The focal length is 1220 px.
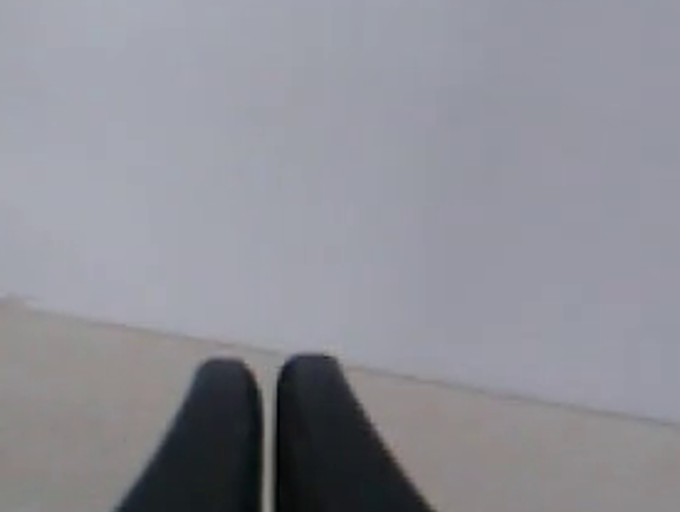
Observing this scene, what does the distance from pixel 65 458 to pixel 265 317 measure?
0.490 feet

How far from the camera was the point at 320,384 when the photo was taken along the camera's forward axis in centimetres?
11.1

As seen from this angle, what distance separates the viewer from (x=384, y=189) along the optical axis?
2.210 ft

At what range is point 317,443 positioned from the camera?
0.10 meters

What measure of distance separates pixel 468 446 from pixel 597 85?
0.683 feet

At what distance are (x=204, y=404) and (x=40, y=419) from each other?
575mm

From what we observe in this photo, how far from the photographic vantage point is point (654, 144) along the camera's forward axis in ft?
2.11

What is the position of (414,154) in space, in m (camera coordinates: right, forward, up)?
(0.040, 0.661, 0.055)

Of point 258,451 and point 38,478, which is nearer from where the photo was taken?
point 258,451

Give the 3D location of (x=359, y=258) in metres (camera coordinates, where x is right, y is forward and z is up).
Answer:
(0.011, 0.696, -0.001)

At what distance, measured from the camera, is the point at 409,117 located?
651 millimetres

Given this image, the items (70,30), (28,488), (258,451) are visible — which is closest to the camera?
(258,451)

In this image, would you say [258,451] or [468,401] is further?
[468,401]

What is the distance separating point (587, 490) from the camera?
66.5 centimetres

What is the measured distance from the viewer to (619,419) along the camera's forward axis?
2.399ft

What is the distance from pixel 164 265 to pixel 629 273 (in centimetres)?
26.3

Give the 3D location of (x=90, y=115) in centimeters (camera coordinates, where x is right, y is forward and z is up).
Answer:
(-14.0, 67.3, 7.9)

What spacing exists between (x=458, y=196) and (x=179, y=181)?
15.7cm

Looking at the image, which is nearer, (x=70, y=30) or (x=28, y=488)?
(x=28, y=488)

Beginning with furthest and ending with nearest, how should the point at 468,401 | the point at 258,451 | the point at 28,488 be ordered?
the point at 468,401, the point at 28,488, the point at 258,451

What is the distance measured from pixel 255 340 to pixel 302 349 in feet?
0.09

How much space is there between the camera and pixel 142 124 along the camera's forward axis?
26.49 inches

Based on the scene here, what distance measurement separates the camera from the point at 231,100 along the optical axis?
65.9 cm
